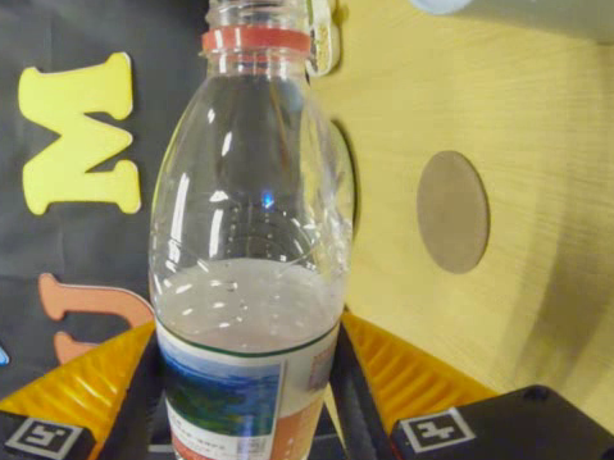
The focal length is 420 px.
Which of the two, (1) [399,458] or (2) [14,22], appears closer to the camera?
(1) [399,458]

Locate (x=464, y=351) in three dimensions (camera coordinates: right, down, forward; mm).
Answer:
(141, 128, 342)

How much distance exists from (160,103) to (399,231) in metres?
0.540

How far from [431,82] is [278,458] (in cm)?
35.1

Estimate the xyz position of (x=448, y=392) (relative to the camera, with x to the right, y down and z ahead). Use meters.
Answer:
(0.039, 0.052, 0.103)

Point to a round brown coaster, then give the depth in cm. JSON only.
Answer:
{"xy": [453, 209], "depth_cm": 35.2}

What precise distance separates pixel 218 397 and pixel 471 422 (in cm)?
7.1

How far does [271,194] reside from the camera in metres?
0.104

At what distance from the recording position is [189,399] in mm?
119

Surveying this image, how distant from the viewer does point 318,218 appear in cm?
11.0

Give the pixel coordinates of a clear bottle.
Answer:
[249, 191]

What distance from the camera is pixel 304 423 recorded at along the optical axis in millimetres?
131

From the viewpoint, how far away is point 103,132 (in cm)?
73.7

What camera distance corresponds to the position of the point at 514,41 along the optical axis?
233 millimetres

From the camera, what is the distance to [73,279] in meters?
0.826

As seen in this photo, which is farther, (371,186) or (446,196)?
(371,186)

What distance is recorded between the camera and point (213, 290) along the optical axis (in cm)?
10.7

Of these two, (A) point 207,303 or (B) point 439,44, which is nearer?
(A) point 207,303

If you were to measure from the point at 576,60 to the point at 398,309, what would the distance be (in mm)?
363
